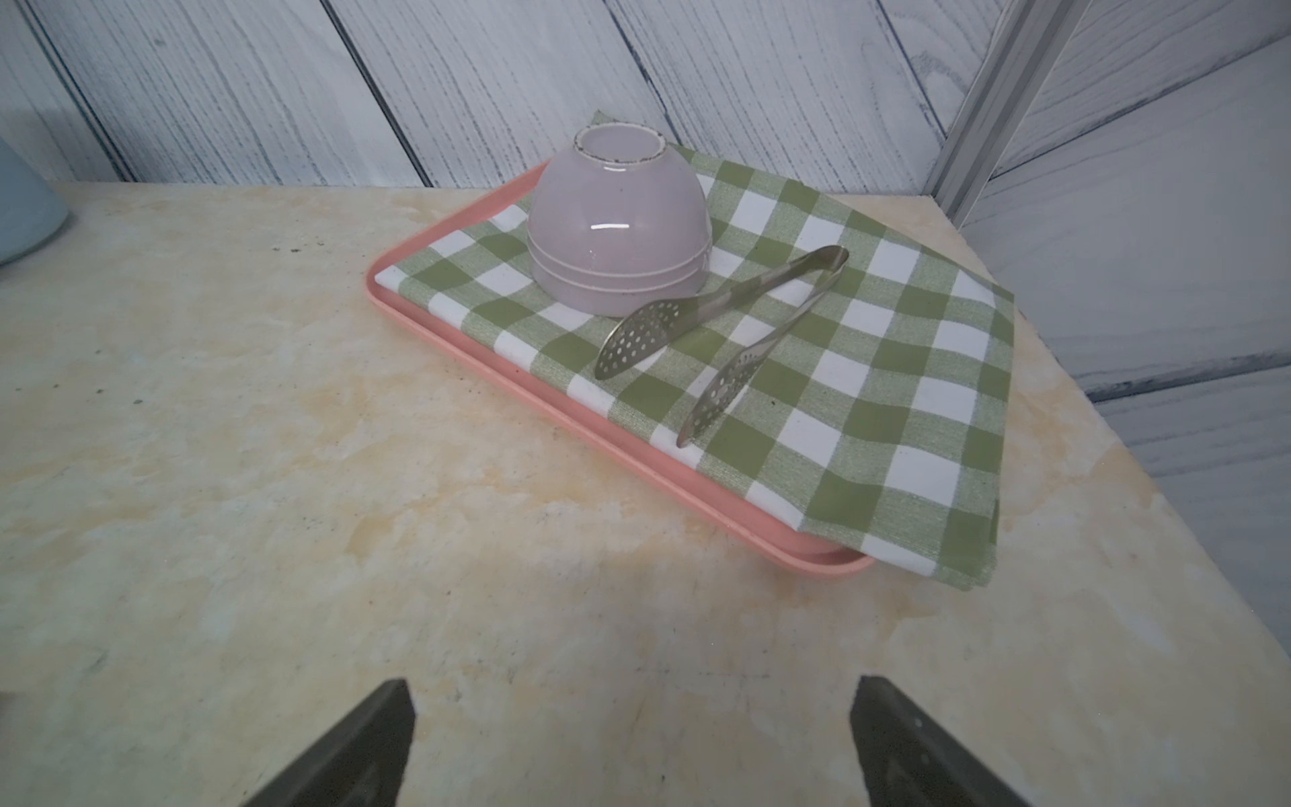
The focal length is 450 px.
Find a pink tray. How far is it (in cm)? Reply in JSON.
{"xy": [804, 553], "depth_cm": 17.1}
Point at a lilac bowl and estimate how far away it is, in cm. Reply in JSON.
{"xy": [620, 231], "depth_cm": 20.8}
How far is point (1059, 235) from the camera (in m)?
0.306
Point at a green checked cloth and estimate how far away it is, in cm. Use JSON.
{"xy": [858, 441], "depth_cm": 19.5}
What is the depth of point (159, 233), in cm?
29.2
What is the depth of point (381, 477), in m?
0.195
